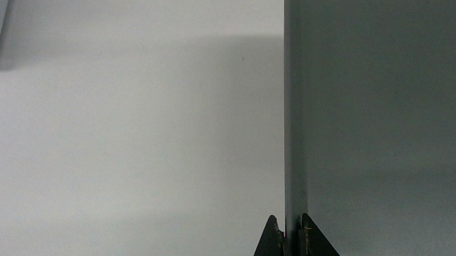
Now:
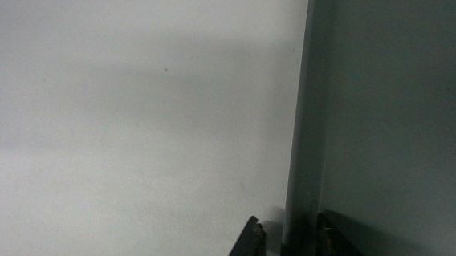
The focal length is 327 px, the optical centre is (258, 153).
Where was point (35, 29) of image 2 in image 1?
[121, 18]
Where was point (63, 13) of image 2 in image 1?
[133, 12]
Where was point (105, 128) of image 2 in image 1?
[161, 48]
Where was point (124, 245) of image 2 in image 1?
[179, 86]
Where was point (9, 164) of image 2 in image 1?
[119, 66]
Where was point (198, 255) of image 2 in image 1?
[211, 84]
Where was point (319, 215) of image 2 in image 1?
on the gripper
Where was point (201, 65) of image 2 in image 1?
[197, 24]
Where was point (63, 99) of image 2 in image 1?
[140, 41]
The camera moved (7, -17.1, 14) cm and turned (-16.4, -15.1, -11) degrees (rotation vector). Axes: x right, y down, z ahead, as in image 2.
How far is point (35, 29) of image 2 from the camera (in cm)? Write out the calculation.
In image 1: (121, 18)
Lens distortion: small
With the camera's turn undone = (121, 18) rotated by (16.4, 15.1, 11) degrees = (239, -115)
Shift in x = 239 - 35 = 204 px
Pixels from centre = 239 - 258 = -19 px
Depth = (focal length · move right - pixels from centre · move ahead) / shift = (327 · 7 - (-19) · 14) / 204 = (2289 - (-266)) / 204 = 2555 / 204 = 12.5 cm
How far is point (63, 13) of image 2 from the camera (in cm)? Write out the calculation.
In image 1: (133, 12)
Lens distortion: small
With the camera's turn undone = (133, 12) rotated by (16.4, 15.1, 11) degrees = (252, -123)
Shift in x = 252 - 63 = 189 px
Pixels from centre = 252 - 258 = -6 px
Depth = (focal length · move right - pixels from centre · move ahead) / shift = (327 · 7 - (-6) · 14) / 189 = (2289 - (-84)) / 189 = 2373 / 189 = 12.6 cm
